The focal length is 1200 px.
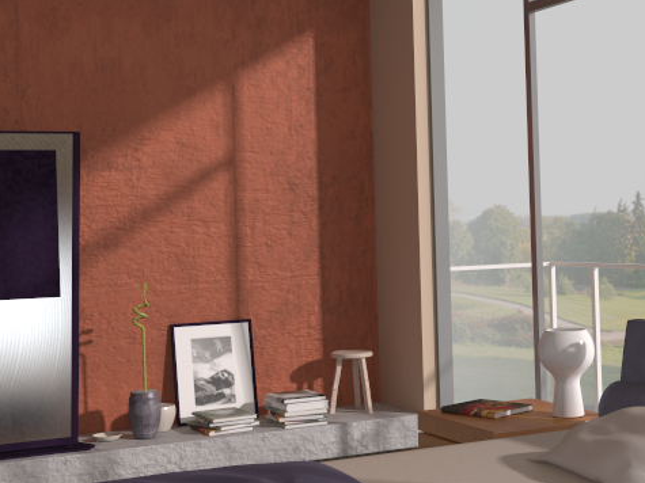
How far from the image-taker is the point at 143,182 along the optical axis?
6.75 metres

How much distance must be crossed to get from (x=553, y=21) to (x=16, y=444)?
18.9 metres

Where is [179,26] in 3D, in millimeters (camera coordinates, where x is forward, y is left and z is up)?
(6818, 793, 1207)

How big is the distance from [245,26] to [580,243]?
673 inches

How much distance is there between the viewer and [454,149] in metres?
23.8

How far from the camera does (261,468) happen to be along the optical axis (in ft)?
12.5

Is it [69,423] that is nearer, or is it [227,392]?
[69,423]

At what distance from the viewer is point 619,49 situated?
22.8 m

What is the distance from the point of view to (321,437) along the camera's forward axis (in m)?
6.52

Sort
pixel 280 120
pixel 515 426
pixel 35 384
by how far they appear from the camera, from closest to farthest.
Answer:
pixel 515 426 → pixel 35 384 → pixel 280 120

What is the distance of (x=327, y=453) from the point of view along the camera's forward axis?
21.5 feet

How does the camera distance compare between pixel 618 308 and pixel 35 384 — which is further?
pixel 618 308

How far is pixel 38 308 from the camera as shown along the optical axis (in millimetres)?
6104

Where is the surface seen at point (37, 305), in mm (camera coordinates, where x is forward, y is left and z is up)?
(6104, 1383, -310)

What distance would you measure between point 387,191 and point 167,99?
1.37m

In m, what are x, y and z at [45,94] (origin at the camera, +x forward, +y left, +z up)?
(6.55, 1.46, 0.78)

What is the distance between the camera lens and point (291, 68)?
278 inches

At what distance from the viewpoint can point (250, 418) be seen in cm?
645

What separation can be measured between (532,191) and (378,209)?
1.53 m

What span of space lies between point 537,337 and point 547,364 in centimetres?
125

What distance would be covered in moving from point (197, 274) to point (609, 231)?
1724 centimetres

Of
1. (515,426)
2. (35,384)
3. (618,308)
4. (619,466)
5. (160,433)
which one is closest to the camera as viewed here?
(619,466)

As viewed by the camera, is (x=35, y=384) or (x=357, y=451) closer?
(x=35, y=384)
